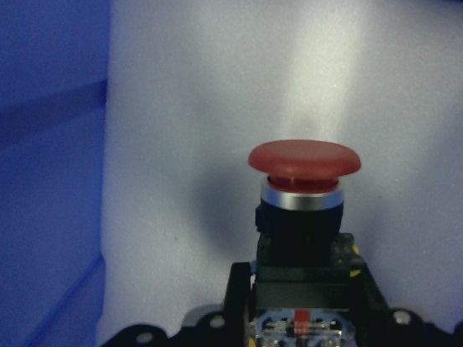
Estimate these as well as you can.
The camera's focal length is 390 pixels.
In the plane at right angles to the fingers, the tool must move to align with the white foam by 2.5 cm to the left and 9.3 cm up.
